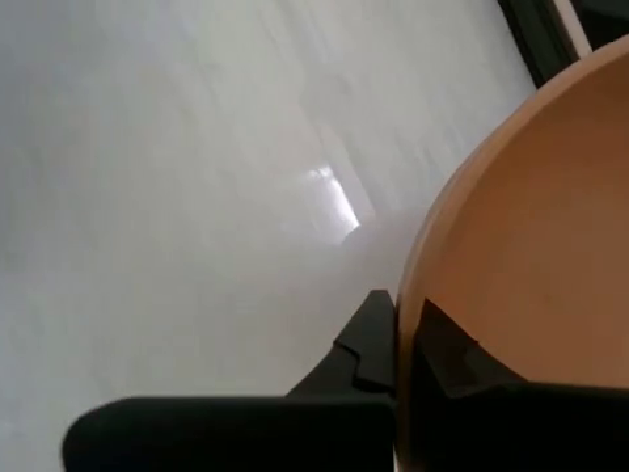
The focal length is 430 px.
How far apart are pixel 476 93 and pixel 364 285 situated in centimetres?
14.9

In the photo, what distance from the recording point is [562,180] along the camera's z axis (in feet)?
0.390

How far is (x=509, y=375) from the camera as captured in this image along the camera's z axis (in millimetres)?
63

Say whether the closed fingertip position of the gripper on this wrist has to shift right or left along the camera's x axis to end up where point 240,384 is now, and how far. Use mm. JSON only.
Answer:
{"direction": "left", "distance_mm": 61}

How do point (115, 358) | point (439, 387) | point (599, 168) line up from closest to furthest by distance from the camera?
point (439, 387), point (599, 168), point (115, 358)

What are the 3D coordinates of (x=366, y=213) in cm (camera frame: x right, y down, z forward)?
(3.3, -1.4, 26.7)

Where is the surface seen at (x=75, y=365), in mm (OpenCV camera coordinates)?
(-137, 74, 252)

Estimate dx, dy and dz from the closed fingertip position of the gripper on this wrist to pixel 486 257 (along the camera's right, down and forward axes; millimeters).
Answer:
(31, -13, 11)

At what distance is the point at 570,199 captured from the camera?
0.399 feet

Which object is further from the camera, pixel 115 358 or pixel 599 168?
pixel 115 358

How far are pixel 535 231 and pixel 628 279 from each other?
0.040 meters

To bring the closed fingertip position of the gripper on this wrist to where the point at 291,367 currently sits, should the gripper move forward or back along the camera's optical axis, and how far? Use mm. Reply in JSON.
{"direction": "forward", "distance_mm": 144}

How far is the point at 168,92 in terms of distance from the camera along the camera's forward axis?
0.915 feet

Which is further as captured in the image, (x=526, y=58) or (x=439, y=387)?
(x=526, y=58)

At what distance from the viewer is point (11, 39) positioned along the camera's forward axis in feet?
0.929

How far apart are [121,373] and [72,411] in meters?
0.033

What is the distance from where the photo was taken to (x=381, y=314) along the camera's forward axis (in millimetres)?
88

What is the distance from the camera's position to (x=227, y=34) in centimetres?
28.6

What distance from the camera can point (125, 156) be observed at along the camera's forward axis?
0.272m

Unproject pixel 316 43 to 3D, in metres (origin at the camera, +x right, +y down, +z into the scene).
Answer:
(0.002, -0.128, 0.285)

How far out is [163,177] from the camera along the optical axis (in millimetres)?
270

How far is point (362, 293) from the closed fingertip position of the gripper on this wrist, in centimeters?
15.2

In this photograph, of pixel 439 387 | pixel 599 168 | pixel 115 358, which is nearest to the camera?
pixel 439 387

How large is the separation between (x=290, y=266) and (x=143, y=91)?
0.482 feet

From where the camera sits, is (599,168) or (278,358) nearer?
(599,168)

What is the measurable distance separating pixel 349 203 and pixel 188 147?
0.107 meters

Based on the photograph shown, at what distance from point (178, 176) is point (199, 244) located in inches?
1.77
